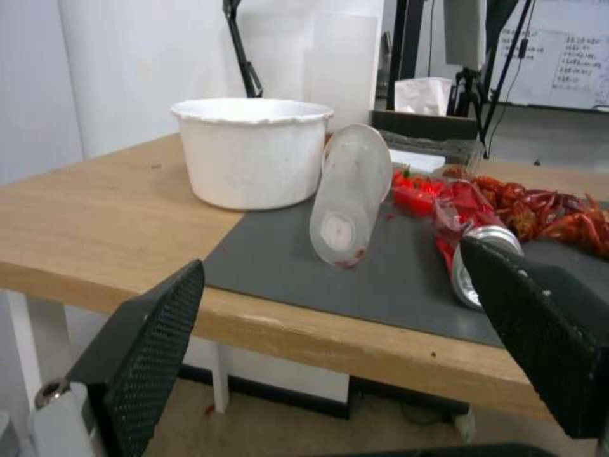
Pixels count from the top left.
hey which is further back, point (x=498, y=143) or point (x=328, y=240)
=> point (x=498, y=143)
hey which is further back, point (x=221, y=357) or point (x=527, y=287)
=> point (x=221, y=357)
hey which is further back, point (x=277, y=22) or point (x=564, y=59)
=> point (x=564, y=59)
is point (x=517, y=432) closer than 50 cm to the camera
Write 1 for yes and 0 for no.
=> 0
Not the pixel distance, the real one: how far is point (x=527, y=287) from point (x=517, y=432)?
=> 135.7 cm
